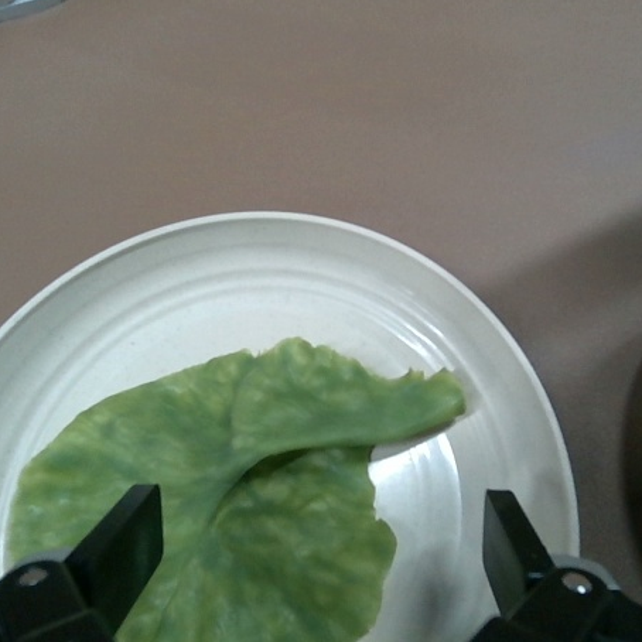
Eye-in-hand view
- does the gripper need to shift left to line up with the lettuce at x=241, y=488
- yes
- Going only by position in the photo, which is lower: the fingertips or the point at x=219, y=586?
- the point at x=219, y=586
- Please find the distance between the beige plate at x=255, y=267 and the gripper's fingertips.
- 9.6 centimetres
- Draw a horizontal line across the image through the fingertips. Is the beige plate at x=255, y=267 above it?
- yes
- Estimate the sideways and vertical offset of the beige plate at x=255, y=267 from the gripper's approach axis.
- left: 3.0 centimetres, then up: 7.3 centimetres
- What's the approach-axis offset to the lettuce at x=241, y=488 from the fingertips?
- 1.3 centimetres
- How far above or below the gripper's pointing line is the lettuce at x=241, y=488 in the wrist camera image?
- up: 0.3 centimetres
